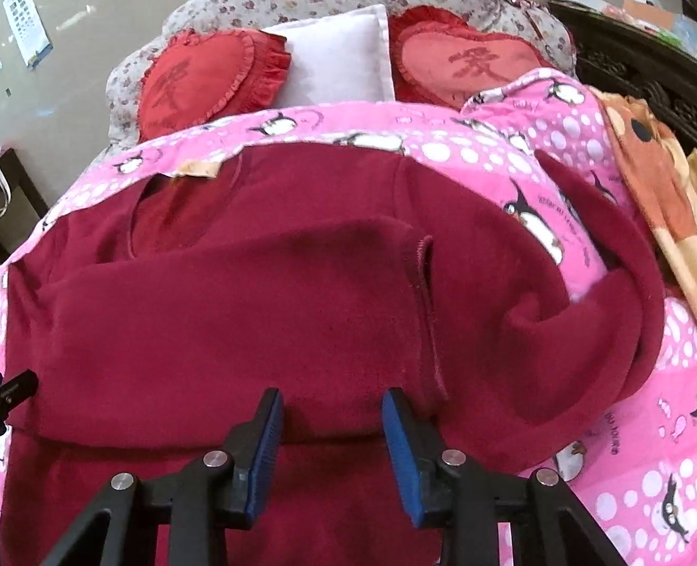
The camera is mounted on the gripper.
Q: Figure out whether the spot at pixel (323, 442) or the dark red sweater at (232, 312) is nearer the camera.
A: The nearer one is the spot at pixel (323, 442).
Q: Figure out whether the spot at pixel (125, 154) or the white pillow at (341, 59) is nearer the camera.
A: The nearer one is the spot at pixel (125, 154).
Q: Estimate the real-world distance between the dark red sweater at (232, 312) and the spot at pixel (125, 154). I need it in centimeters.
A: They're about 35 centimeters apart.
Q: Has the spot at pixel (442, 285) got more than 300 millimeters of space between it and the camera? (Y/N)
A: N
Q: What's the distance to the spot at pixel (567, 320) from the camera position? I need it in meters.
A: The spot at pixel (567, 320) sits about 0.12 meters away.
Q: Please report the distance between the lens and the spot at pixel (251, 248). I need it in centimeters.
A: Roughly 16 centimeters from the viewpoint.
